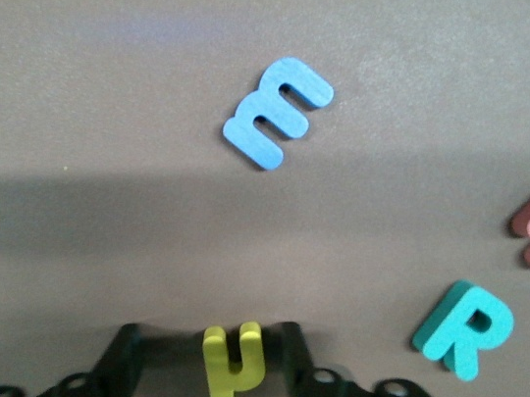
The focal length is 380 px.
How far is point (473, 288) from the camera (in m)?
0.142
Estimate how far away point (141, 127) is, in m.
0.139
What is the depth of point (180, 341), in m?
0.153
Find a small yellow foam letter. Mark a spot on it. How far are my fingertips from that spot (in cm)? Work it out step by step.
Where the fingertips would meet: at (211, 338), depth ≈ 16.4 cm
Small yellow foam letter: at (229, 377), depth ≈ 14.7 cm
Ahead = object depth − fingertip depth = 14.7 − 16.4 = -1.7 cm
Right of the fingertips ≈ 0.8 cm
Down from the fingertips ≈ 0.9 cm
Distance = √(ahead² + right² + down²) = √((-1.7)² + 0.8² + 0.9²) = 2.1 cm
